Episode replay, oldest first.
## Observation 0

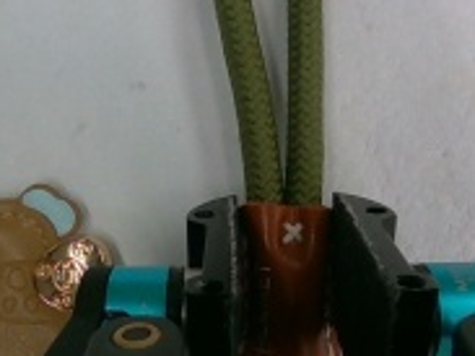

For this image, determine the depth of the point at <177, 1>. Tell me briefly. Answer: Maybe 11.6cm.
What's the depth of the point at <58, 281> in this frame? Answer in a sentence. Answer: I'd estimate 11.1cm.
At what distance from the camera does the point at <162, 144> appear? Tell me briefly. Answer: Estimated at 11.4cm.
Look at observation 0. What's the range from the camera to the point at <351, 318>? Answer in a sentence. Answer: Its depth is about 8.4cm.
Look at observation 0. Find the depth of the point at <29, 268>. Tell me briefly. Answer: Maybe 11.2cm.
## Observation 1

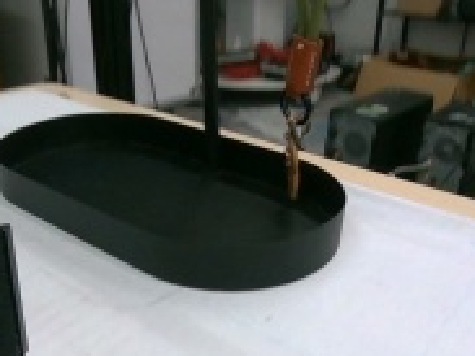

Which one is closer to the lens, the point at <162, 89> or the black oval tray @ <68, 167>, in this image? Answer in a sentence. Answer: The black oval tray @ <68, 167> is the nearer one.
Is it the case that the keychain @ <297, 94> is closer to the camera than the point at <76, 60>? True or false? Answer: true
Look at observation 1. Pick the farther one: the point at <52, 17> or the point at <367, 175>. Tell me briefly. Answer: the point at <52, 17>
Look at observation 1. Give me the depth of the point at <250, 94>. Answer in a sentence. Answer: The depth is 308.6cm.
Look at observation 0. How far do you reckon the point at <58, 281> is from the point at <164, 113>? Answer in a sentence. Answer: I'd say 4.0cm.
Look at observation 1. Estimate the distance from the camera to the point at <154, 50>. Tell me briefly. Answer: Somewhere near 240.0cm.
